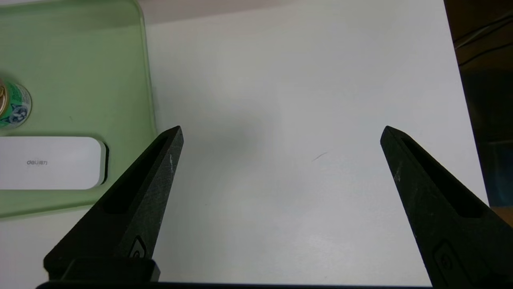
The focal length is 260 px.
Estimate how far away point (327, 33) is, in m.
0.351
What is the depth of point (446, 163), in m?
0.333
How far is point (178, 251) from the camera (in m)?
0.318
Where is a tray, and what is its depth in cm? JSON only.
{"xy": [73, 54], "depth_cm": 34.0}
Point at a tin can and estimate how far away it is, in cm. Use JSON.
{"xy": [15, 96], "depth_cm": 30.6}
